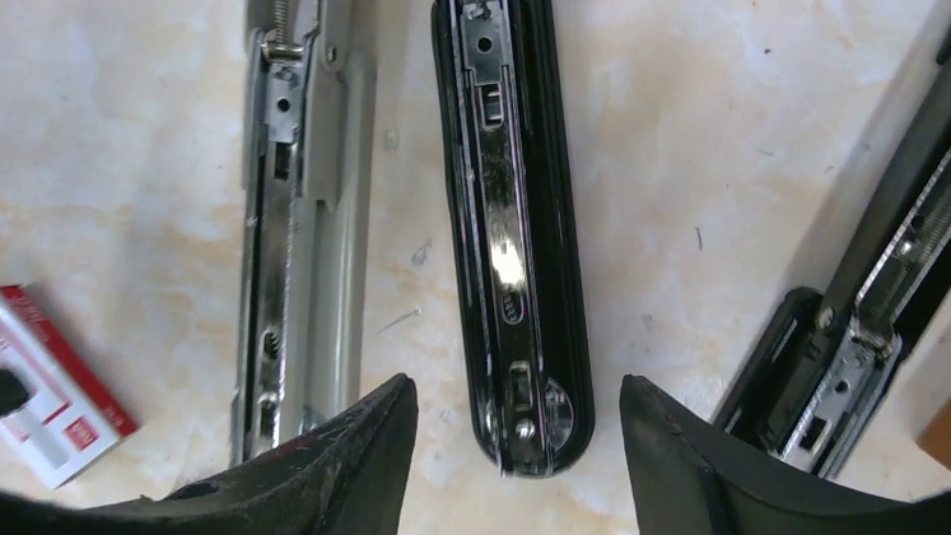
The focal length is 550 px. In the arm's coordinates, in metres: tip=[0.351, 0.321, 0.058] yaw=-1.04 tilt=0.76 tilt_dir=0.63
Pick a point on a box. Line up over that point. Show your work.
Box: at (73, 423)
Spot straight below the gripper: (529, 368)
Gap right in the picture ≈ -0.168 m
Gap up in the picture ≈ -0.027 m
Picture right, in the arm's axes = (cos(yaw), sin(yaw)) = (cos(-1.04), sin(-1.04)) = (0.506, -0.862)
Picture up, in the arm's axes = (-sin(yaw), cos(yaw)) = (0.862, 0.506)
Move = gap right × picture right + gap up × picture up = -0.168 × (0.506, -0.862) + (-0.027) × (0.862, 0.506) = (-0.108, 0.131) m
Target = tip + move = (0.351, 0.321) + (-0.108, 0.131) = (0.243, 0.452) m
Distance to move = √((-0.108)² + 0.131²) = 0.170 m
Lined up before the move (within 0.02 m)? 0.170 ≥ 0.02, so no
